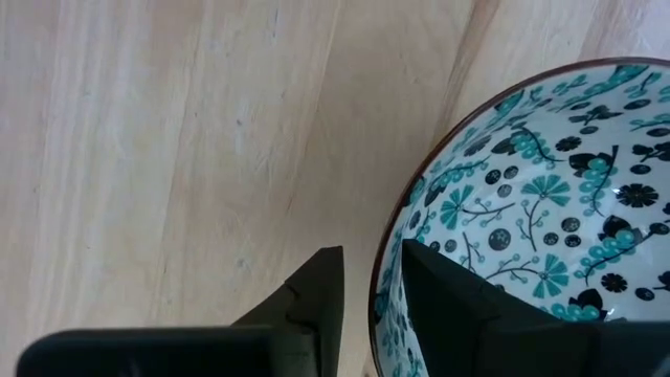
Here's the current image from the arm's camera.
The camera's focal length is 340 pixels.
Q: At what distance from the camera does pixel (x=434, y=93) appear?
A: I'd say 13.4 centimetres.
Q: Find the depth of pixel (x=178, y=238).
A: About 13.5 centimetres from the camera.
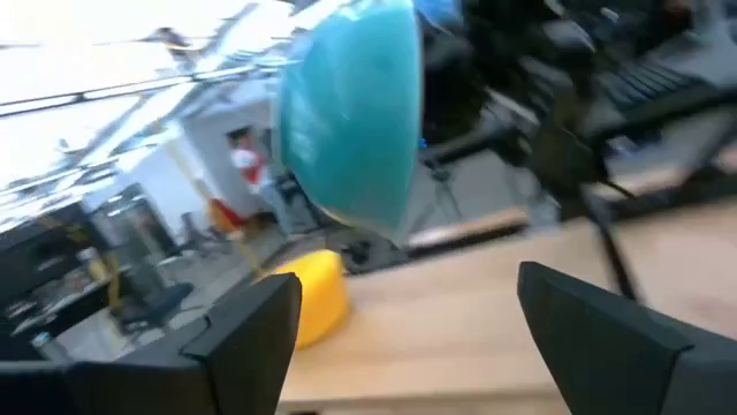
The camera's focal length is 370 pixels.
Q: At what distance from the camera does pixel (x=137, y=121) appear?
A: I'd say 408.8 centimetres.
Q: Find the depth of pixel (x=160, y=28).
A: About 376.4 centimetres from the camera.
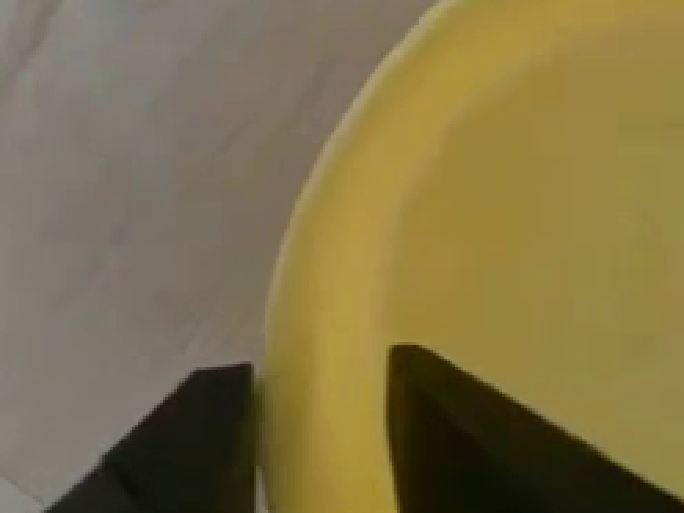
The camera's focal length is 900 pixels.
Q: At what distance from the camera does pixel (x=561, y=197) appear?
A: I'd say 13.9 centimetres.
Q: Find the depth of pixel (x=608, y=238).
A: About 14.3 centimetres from the camera.
